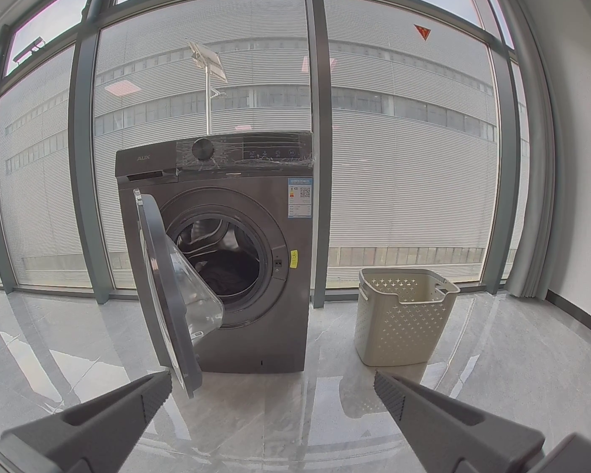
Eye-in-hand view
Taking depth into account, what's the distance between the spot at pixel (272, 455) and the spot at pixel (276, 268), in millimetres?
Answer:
I'd say 555 mm.
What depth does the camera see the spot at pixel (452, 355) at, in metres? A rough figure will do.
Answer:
Maybe 0.82 m.
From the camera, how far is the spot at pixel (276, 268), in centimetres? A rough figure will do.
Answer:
Its depth is about 65 cm.
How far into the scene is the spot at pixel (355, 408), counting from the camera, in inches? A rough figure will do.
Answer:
Maybe 23 in.
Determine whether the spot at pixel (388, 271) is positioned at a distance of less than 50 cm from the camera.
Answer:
No.
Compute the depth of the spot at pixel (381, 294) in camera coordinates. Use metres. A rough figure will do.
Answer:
About 0.72 m from the camera.
